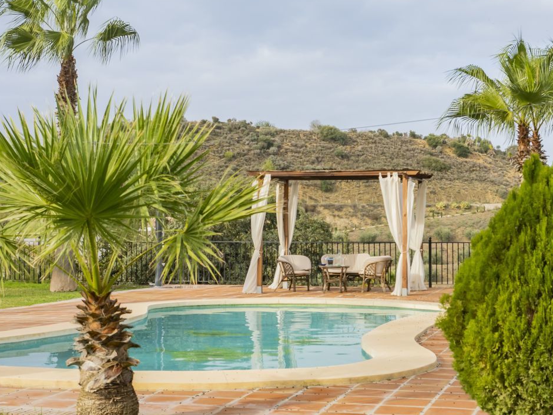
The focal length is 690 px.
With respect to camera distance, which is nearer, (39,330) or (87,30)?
(39,330)

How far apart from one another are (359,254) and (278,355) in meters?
7.52

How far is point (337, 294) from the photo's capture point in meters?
14.0

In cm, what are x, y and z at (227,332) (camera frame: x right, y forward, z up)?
(-70, 995, -178)

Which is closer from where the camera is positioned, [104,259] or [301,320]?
[301,320]

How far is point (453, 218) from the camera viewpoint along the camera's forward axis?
3139 centimetres

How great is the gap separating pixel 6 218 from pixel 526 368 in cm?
275

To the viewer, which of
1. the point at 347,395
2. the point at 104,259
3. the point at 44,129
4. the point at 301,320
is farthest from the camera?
the point at 104,259

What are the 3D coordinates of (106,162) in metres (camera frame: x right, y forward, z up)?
(-0.89, 3.68, 0.24)

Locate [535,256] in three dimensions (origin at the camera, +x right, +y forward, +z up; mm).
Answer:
(1219, 3224, -231)

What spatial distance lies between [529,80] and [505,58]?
68 centimetres

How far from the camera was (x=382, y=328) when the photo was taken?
846cm

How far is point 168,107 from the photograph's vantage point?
4.27 m

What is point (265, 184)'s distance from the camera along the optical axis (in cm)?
1360

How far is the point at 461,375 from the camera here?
3457 millimetres

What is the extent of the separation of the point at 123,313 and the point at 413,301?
8.64 meters

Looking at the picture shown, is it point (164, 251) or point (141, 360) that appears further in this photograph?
point (141, 360)

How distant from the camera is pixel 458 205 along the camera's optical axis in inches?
1336

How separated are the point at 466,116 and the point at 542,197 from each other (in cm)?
1082

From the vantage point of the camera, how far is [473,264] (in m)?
3.41

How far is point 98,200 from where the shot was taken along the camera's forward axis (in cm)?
373

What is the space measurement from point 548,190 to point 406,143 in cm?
3804

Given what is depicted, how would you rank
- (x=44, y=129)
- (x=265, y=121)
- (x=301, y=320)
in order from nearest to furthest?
(x=44, y=129) < (x=301, y=320) < (x=265, y=121)
